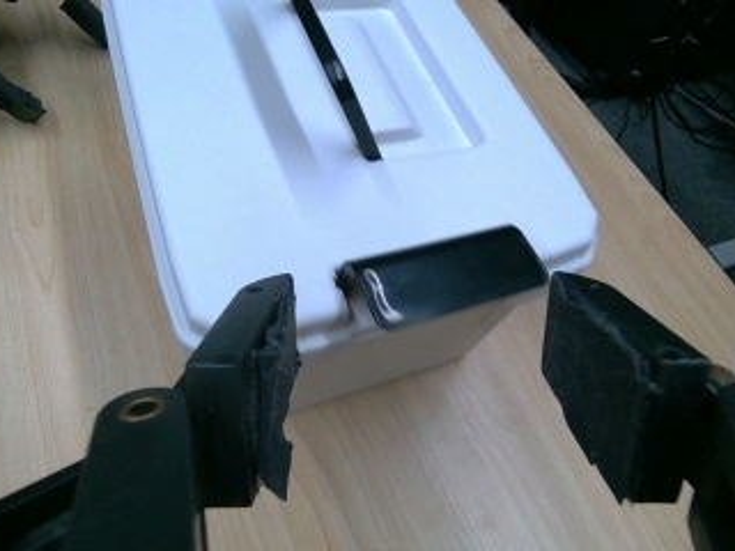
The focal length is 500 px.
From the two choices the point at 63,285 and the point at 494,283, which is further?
the point at 63,285

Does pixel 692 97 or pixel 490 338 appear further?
pixel 692 97

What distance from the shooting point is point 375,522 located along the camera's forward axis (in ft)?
0.895

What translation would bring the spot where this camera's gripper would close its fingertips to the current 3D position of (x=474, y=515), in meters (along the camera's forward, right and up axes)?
(0.172, 0.050, -0.129)

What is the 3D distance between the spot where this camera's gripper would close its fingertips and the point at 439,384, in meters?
0.221

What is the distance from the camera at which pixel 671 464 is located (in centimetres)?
7.1

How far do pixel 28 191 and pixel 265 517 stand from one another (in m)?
0.264

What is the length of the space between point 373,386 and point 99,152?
25.9 centimetres

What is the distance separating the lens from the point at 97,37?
1.330ft

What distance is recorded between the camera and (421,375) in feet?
1.056

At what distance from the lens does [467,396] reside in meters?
0.321

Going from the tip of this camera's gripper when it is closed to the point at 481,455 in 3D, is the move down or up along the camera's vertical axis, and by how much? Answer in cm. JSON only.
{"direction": "down", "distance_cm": 10.2}

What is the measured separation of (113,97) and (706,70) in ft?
6.408

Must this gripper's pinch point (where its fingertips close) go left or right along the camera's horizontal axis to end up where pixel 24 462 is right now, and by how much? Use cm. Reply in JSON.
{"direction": "left", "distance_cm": 19.1}

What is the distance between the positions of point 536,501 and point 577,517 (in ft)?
0.087

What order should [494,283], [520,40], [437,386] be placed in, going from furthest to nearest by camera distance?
[520,40], [437,386], [494,283]

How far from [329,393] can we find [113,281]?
15.6 cm

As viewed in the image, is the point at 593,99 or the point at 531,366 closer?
the point at 531,366

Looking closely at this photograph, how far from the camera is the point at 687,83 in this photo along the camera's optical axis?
169.0cm

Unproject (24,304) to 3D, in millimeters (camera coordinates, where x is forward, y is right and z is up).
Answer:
(301, -206, -17)

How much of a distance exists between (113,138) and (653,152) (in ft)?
5.087

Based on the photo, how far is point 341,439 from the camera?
292 mm

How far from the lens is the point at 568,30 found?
1583 millimetres

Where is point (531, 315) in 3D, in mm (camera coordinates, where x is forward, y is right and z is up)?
(361, 120, -29)

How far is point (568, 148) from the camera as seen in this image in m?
0.458

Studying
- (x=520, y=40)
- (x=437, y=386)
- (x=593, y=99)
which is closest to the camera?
(x=437, y=386)

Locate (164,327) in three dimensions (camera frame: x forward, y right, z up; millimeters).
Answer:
(310, -125, -32)
